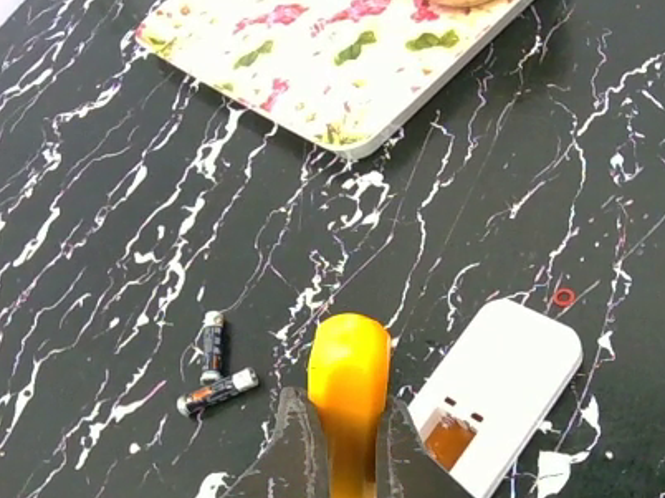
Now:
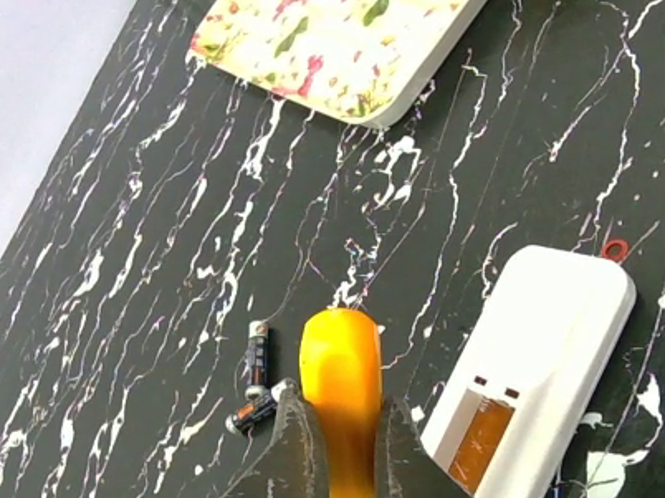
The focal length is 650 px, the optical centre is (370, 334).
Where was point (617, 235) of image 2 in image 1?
[566, 286]
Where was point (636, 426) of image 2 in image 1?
[579, 433]
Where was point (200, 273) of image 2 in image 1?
[139, 258]
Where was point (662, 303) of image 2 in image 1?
[601, 342]
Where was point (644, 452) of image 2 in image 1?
[585, 453]
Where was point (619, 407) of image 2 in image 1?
[565, 418]
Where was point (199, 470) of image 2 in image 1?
[135, 449]
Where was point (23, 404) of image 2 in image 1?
out of view
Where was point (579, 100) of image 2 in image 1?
[536, 174]
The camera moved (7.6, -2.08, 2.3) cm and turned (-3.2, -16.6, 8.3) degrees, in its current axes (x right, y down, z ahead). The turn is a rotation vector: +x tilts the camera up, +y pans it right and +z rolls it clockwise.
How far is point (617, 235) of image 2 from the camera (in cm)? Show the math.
Same point in image 1: (566, 286)
Lens distortion: small
With the camera's turn undone = (566, 286) rotated by (3.2, 16.6, -8.3) degrees = (786, 192)
Shift in x = 786 - 617 = 169 px
Pixels from centre = 786 - 370 = 416 px
Depth = (focal length · move right - pixels from centre · move ahead) / shift = (650 · 7.6 - 416 · 2.3) / 169 = (4940 - 956.8) / 169 = 3983.2 / 169 = 23.6 cm
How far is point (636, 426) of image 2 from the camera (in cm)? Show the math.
Same point in image 1: (579, 433)
Lens distortion: small
With the camera's turn undone = (579, 433) rotated by (3.2, 16.6, -8.3) degrees = (825, 358)
Shift in x = 825 - 636 = 189 px
Pixels from centre = 825 - 370 = 455 px
Depth = (focal length · move right - pixels from centre · move ahead) / shift = (650 · 7.6 - 455 · 2.3) / 189 = (4940 - 1046.5) / 189 = 3893.5 / 189 = 20.6 cm
